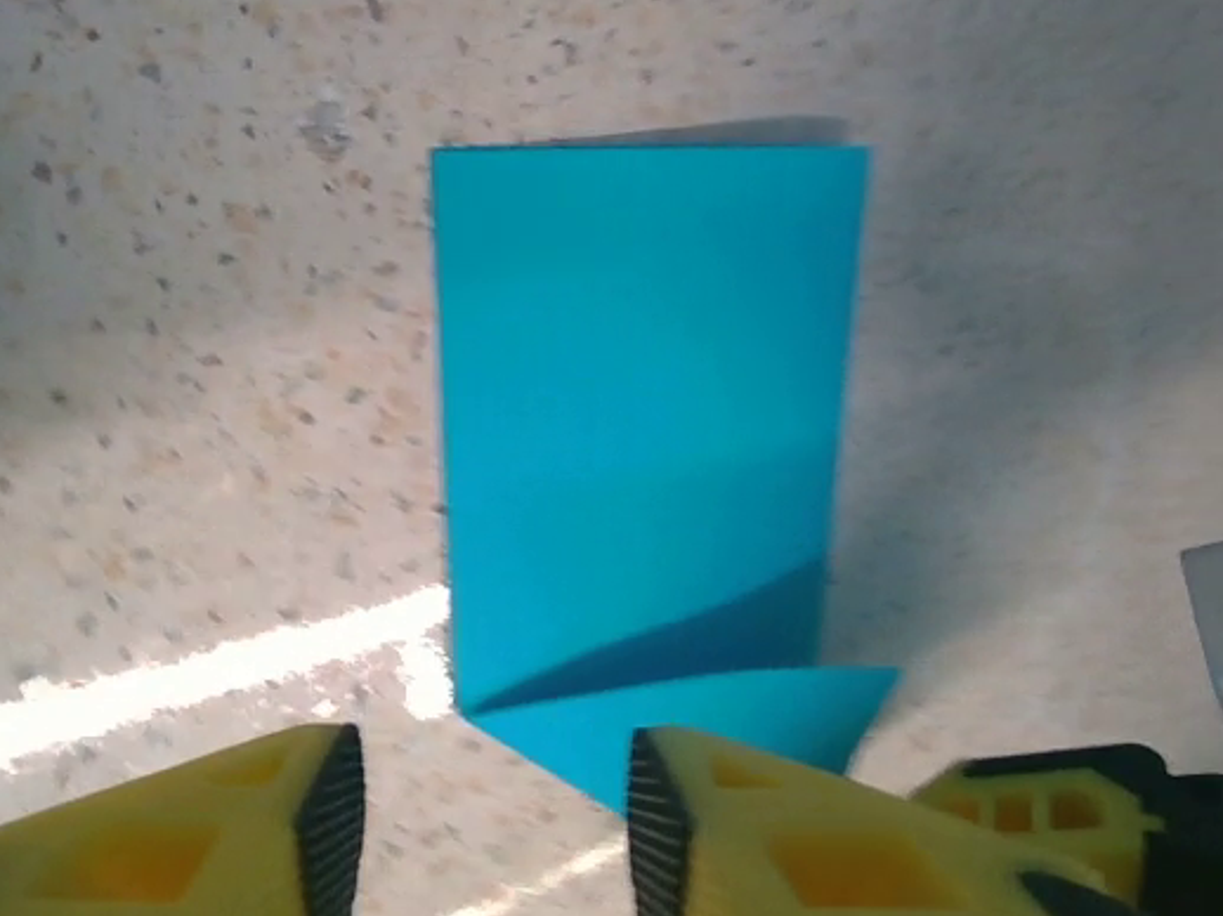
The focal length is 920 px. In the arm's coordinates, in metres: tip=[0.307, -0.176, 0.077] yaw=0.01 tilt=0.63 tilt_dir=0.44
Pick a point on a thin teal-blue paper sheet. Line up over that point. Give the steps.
Thin teal-blue paper sheet: at (648, 303)
Where the gripper would land: (269, 569)
Offset right in the image ≈ 0.077 m
Offset up in the image ≈ 0.039 m
Image right, in the arm's axes = (cos(yaw), sin(yaw)) = (cos(0.01), sin(0.01)) = (1.000, 0.010)
Image up, in the arm's axes = (-sin(yaw), cos(yaw)) = (-0.010, 1.000)
Move = offset right × image right + offset up × image up = 0.077 × (1.000, 0.010) + 0.039 × (-0.010, 1.000) = (0.077, 0.040) m
New position = tip + move = (0.307, -0.176) + (0.077, 0.040) = (0.384, -0.136) m
Length of the move = √(0.077² + 0.040²) = 0.087 m
Already lined up (within 0.02 m)? 0.087 ≥ 0.02, so no
